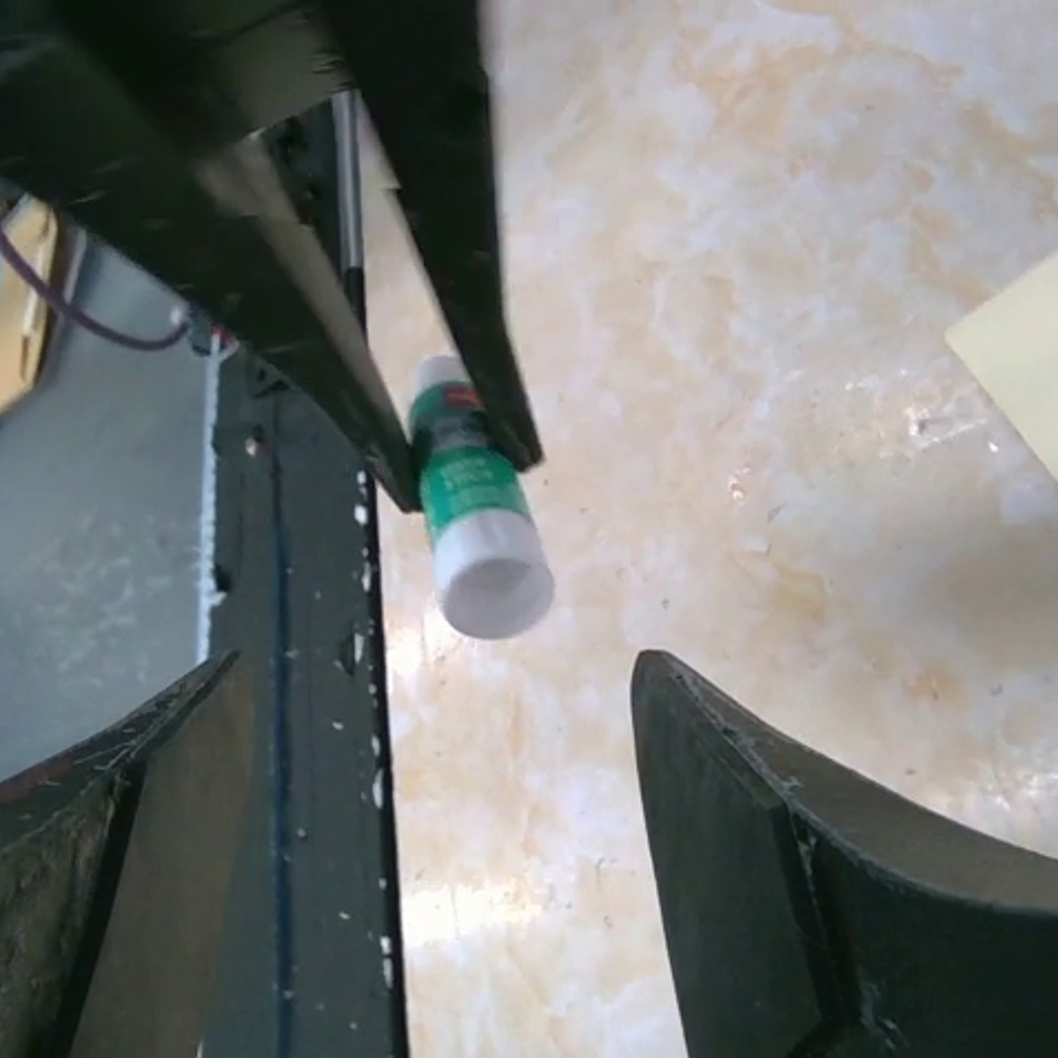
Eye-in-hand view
Query: is the glue stick thinner than 7 mm across
Yes or no?
Result: No.
